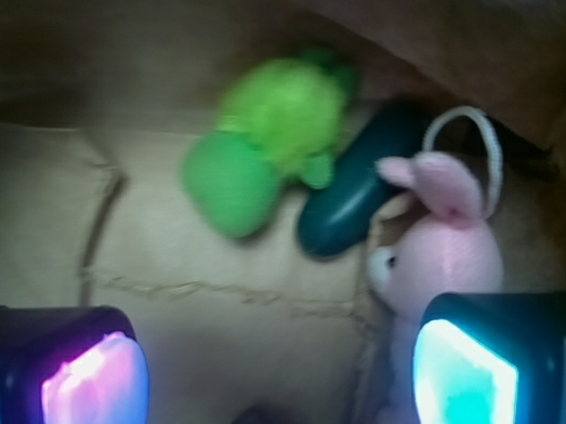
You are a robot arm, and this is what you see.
1. For this image, determine the depth of the pink bunny at (x=444, y=244).
10.0 cm.
2. What's the as-the-crow-flies distance from the spot at pixel (x=31, y=40) to the spot at pixel (x=242, y=4)?
7.5 cm.
3. Checking: how far is the spot at pixel (x=456, y=171) from my camera right now?
8.3 cm.
4. dist the green plush toy at (x=265, y=146) to the pink bunny at (x=444, y=244)?
5.9 cm.
5. How much is the distance from the spot at pixel (x=456, y=171) to the spot at pixel (x=78, y=303)?
13.3 cm.
6. Okay, the spot at pixel (x=42, y=173) versus the spot at pixel (x=313, y=126): which one's closer to the camera?
The spot at pixel (x=313, y=126).
7. How far into the scene is the green plush toy at (x=265, y=146), counting from the camera?
11.0 cm.
8. Of the spot at pixel (x=324, y=401) and the spot at pixel (x=242, y=4), which lies nearer to the camera?
The spot at pixel (x=242, y=4).
